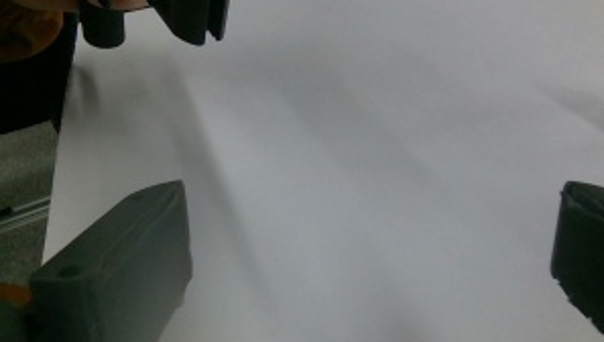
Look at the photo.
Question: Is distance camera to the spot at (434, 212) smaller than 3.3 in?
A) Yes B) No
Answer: B

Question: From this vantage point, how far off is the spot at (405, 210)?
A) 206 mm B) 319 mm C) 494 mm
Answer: A

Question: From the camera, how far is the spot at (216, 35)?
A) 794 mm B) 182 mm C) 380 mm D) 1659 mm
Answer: B

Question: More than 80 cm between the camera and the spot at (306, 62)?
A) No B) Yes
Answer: A

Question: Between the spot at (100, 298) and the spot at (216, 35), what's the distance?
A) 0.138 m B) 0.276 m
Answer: A

